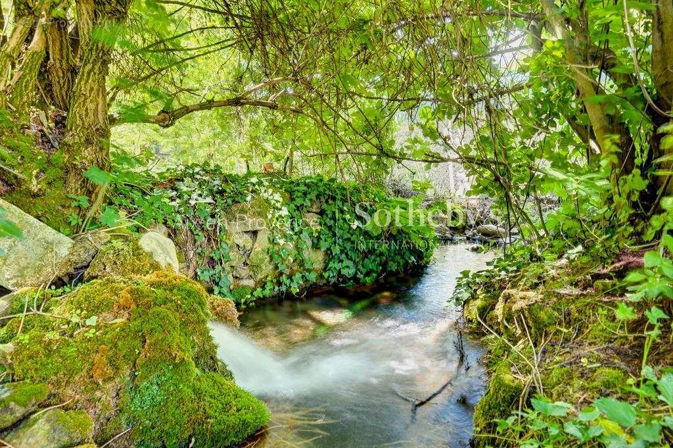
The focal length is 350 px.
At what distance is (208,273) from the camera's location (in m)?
5.04

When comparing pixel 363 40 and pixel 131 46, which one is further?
pixel 363 40

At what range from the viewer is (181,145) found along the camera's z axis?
10227 mm

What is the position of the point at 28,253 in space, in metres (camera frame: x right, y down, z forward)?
(-1.98, 0.19, 2.27)

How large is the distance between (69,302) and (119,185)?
2.55 metres

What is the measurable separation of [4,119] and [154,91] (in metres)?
0.98

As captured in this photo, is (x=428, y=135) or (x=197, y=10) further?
(x=197, y=10)

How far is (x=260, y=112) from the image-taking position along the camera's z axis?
586cm

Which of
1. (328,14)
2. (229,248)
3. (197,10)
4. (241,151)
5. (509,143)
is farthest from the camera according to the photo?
(241,151)

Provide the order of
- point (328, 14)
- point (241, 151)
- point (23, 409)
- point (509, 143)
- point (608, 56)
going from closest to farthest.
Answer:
point (23, 409) → point (608, 56) → point (328, 14) → point (509, 143) → point (241, 151)

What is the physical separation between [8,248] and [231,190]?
10.8 ft

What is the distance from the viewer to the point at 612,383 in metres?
1.61

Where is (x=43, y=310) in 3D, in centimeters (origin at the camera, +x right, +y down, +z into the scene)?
(-169, 50, 204)

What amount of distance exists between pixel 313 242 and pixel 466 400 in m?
3.85

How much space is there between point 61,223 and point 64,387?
1.30 m

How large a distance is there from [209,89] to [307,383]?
11.9 feet

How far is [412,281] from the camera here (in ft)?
21.9

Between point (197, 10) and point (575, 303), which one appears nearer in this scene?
point (575, 303)

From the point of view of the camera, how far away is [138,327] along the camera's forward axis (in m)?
2.02

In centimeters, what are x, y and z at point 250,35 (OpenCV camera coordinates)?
(-82, -178, 334)

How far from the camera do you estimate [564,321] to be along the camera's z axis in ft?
7.60

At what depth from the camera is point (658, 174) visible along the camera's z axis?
1.64 m

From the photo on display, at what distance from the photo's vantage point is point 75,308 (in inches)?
80.6
